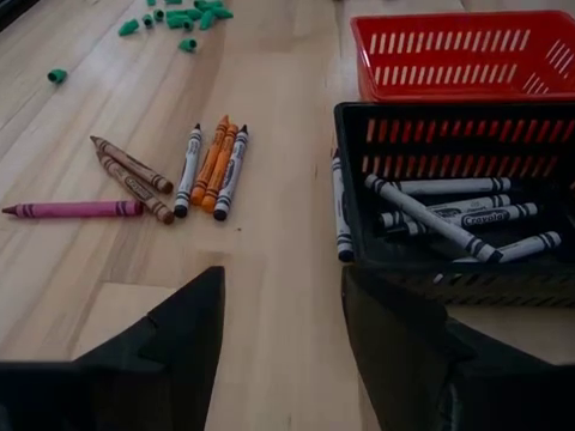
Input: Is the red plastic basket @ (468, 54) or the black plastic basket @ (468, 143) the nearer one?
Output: The black plastic basket
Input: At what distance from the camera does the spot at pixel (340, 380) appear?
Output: 17.5 centimetres
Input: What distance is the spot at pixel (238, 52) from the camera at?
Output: 38.3 centimetres
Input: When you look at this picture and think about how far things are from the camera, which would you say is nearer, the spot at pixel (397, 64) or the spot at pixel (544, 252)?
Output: The spot at pixel (544, 252)
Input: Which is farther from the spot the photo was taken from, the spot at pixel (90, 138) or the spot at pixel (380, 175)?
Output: The spot at pixel (90, 138)
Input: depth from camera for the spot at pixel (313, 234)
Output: 23.1 centimetres
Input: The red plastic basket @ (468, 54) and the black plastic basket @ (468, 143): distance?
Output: 11.4 centimetres
